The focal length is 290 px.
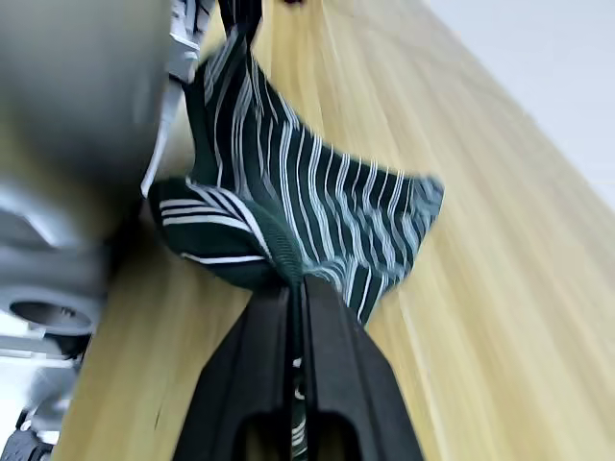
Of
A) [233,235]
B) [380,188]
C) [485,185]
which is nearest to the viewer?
[233,235]

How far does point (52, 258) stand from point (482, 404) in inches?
11.75

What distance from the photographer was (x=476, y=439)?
7.87 inches

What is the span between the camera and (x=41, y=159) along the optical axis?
0.114 meters

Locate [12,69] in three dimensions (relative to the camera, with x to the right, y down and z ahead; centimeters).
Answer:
(-9.4, -5.7, 9.0)

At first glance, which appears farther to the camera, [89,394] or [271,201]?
[271,201]

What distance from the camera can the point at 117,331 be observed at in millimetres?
159

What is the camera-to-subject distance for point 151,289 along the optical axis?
6.96 inches

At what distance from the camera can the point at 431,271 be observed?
0.281m

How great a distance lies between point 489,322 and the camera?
10.73 inches

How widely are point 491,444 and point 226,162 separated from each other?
0.907 ft

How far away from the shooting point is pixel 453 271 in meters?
0.295

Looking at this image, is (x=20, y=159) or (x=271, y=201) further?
(x=271, y=201)

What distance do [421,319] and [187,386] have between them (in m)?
0.182

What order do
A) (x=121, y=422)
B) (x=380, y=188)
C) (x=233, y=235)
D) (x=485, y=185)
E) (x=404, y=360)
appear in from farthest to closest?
(x=485, y=185) > (x=380, y=188) > (x=404, y=360) > (x=121, y=422) > (x=233, y=235)

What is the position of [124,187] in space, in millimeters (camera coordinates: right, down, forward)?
(-103, -34, 165)

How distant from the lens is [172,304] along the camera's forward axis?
0.176 m

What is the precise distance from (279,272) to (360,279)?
5.50 inches

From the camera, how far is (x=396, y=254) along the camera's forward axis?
0.841ft

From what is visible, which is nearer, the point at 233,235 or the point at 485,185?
the point at 233,235

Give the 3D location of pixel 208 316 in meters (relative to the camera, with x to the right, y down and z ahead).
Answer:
(-0.061, 0.042, 0.179)

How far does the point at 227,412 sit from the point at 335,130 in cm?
35.3

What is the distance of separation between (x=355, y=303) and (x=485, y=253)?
0.219 metres
